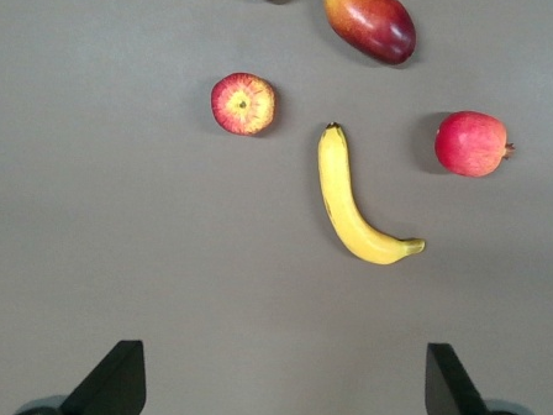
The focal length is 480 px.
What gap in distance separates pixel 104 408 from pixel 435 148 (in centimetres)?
48.8

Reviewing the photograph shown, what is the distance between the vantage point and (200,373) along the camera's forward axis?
672 millimetres

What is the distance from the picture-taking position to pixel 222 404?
67.7 cm

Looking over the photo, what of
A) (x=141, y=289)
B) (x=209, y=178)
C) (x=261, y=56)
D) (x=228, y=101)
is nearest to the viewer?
(x=228, y=101)

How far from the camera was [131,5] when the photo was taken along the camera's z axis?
585mm

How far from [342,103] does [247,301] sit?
0.939 feet

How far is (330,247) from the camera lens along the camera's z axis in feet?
2.019

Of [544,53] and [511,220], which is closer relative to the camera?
[544,53]

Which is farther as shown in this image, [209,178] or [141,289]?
[141,289]

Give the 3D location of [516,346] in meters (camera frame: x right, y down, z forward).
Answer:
(0.315, 0.183, 0.610)

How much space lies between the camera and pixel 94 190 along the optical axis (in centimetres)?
63.8

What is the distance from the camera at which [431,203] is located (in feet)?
1.929

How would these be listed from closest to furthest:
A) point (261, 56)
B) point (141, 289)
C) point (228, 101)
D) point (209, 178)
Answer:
point (228, 101), point (261, 56), point (209, 178), point (141, 289)

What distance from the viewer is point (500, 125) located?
0.506 m

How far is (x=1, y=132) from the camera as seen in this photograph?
0.637 metres

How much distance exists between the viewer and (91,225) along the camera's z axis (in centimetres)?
64.8

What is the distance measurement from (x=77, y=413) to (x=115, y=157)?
541 millimetres

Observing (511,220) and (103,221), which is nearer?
(511,220)

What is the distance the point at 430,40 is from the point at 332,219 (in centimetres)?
24.4

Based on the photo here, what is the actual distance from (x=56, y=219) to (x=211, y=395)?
0.316 m

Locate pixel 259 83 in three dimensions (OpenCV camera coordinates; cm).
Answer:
(-1.8, -13.8, 53.0)

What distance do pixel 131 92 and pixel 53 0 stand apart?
5.66 inches

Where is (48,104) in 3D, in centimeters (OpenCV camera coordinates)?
(-28.7, -13.1, 62.2)
